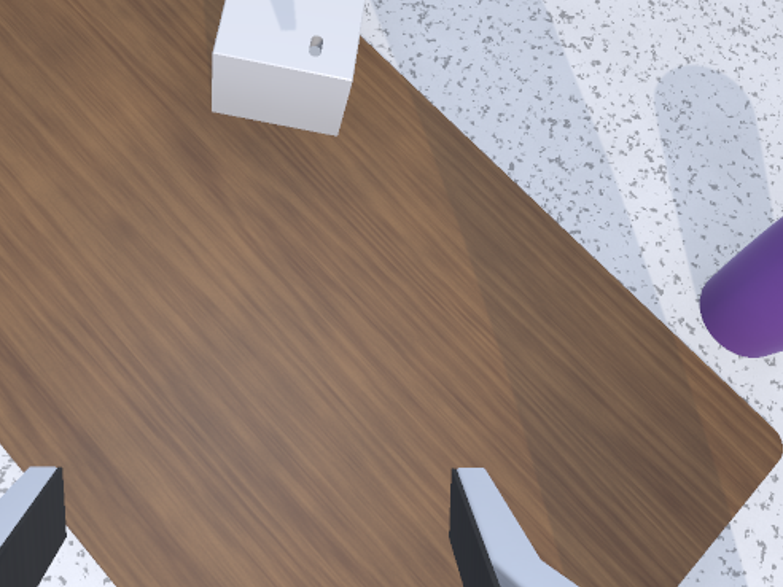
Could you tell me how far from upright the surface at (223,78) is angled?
0 deg

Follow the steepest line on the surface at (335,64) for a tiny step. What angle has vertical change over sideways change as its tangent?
0 deg

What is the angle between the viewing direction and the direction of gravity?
24 deg

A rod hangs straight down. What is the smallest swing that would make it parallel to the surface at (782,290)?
2 deg

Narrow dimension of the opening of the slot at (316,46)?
0.5 centimeters

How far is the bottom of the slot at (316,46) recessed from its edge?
0.7 centimeters

